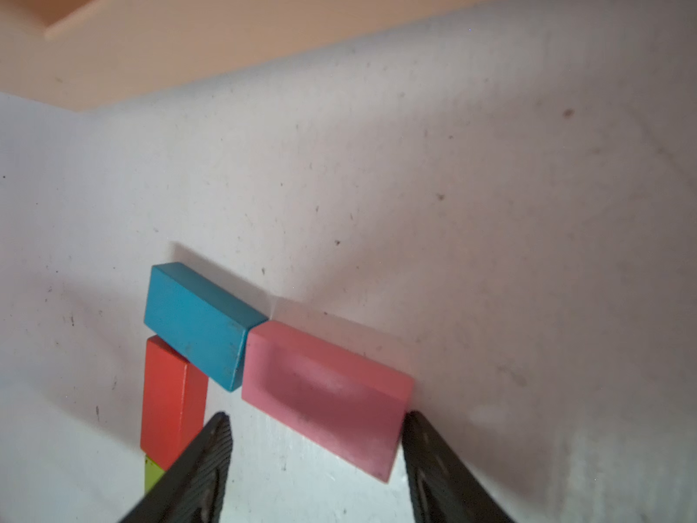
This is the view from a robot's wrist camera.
### Work out how far the spot at pixel (49, 127) is from the camera's viewpoint.
The range from the camera to the spot at pixel (49, 127) is 17.1 centimeters.

### dist the spot at pixel (425, 337) to the pink block at pixel (323, 390)?
The distance of the spot at pixel (425, 337) from the pink block at pixel (323, 390) is about 3.9 centimeters.

### depth from camera for the pink block at pixel (323, 390)
The depth of the pink block at pixel (323, 390) is 10.1 centimeters.

### How far off is the spot at pixel (569, 19) from whoever took this picture?
The photo places the spot at pixel (569, 19) at a depth of 7.9 centimeters.

### i need the depth for the spot at pixel (103, 218)
Relative to the camera, the spot at pixel (103, 218) sits at a depth of 15.8 centimeters.

### Tell me the distance from the viewpoint to the spot at pixel (56, 301).
The photo places the spot at pixel (56, 301) at a depth of 19.0 centimeters.

### Order the spot at pixel (545, 351) and the spot at pixel (246, 167) by distance to the camera: which is closest?
Looking at the spot at pixel (545, 351) and the spot at pixel (246, 167), what sits nearer the lens is the spot at pixel (545, 351).

### what is distance of the spot at pixel (425, 337) to the camera
Looking through the camera, the spot at pixel (425, 337) is about 10.1 centimeters away.

